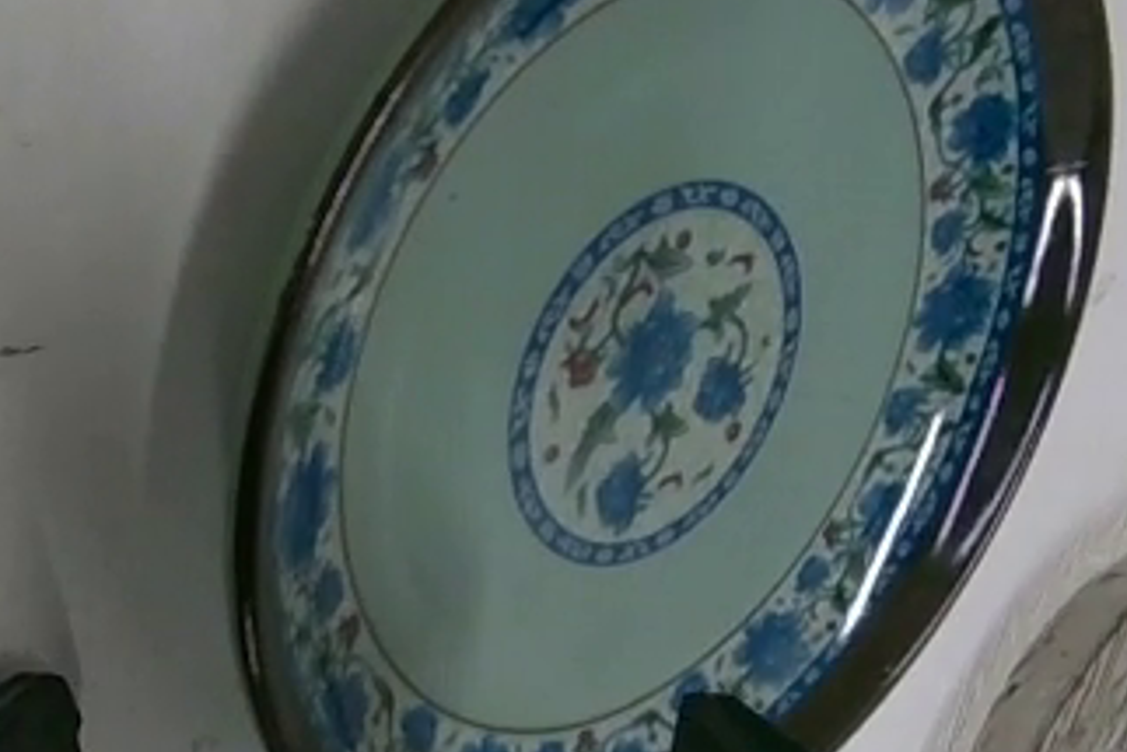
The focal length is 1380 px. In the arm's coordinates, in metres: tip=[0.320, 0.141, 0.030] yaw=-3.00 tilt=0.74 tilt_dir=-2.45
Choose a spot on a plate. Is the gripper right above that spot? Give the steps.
Plate: at (684, 299)
Going straight down, the gripper lands at: (316, 676)
Error right in the picture ≈ 0.064 m
Error up in the picture ≈ 0.029 m
Picture right, in the arm's axes = (cos(yaw), sin(yaw)) = (cos(-3.00), sin(-3.00)) = (-0.990, -0.141)
Picture up, in the arm's axes = (-sin(yaw), cos(yaw)) = (0.141, -0.990)
Move = error right * picture right + error up * picture up = 0.064 * (-0.990, -0.141) + 0.029 * (0.141, -0.990) = (-0.059, -0.038) m
New position = tip + move = (0.320, 0.141) + (-0.059, -0.038) = (0.261, 0.103) m
Length of the move = sqrt((-0.059)^2 + (-0.038)^2) = 0.070 m
Lined up (within 0.02 m)? 0.070 >= 0.02, so no
